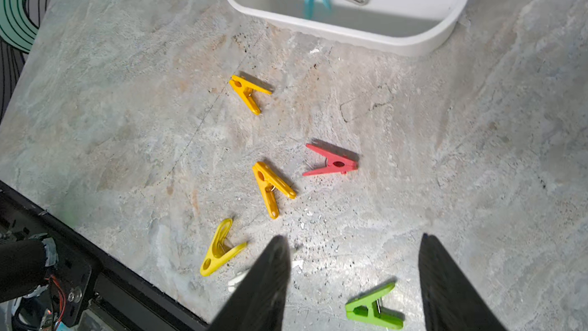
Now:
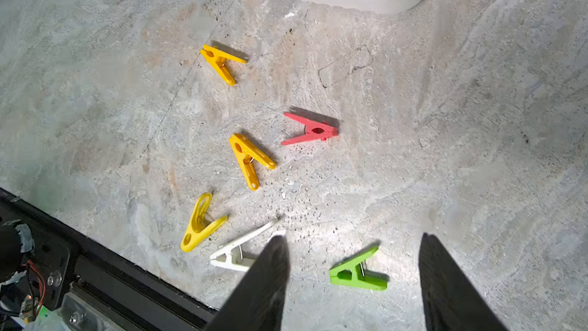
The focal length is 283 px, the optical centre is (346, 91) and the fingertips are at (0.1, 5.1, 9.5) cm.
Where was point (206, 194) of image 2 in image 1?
[227, 220]
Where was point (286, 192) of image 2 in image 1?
[305, 222]
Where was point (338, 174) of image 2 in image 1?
[357, 208]
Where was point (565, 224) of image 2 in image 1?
[584, 273]
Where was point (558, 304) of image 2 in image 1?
out of view
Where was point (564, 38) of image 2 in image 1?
[580, 88]
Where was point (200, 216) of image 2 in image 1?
[220, 241]
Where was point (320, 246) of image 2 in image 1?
[337, 279]
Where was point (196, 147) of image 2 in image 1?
[219, 172]
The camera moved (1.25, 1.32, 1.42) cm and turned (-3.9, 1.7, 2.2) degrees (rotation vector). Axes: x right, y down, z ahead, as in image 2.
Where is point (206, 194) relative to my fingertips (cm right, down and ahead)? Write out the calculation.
Match in image 1: (227, 220)
Lens distortion: small
Corrected for the turn = (227, 220) rotated by (3.9, -1.7, -2.2) degrees = (225, 203)
Parallax in x = 225 - 206 = 19 px
Pixels from centre = 225 - 346 = -121 px
Depth = (focal length · move right - pixels from centre · move ahead) / parallax = (283 · 1.25 - (-121) · 1.42) / 19 = (353.75 - (-171.82)) / 19 = 525.57 / 19 = 27.7 cm
Right of the camera ≈ -13.8 cm
Down from the camera ≈ 9.5 cm
Offset = (right, down, depth) - fingertips = (-13.8, 9.5, 27.7) - (0.1, 5.1, 9.5) = (-13.9, 4.4, 18.2) cm
Between the fingers? no
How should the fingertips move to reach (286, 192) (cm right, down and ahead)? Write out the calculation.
Match in image 1: (305, 222)
Lens distortion: small
Corrected for the turn = (305, 222) rotated by (3.9, -1.7, -2.2) degrees = (302, 201)
Parallax in x = 302 - 286 = 16 px
Pixels from centre = 302 - 346 = -44 px
Depth = (focal length · move right - pixels from centre · move ahead) / parallax = (283 · 1.25 - (-44) · 1.42) / 16 = (353.75 - (-62.48)) / 16 = 416.23 / 16 = 26.0 cm
Right of the camera ≈ -5.6 cm
Down from the camera ≈ 8.7 cm
Offset = (right, down, depth) - fingertips = (-5.6, 8.7, 26.0) - (0.1, 5.1, 9.5) = (-5.7, 3.6, 16.5) cm
Between the fingers? no
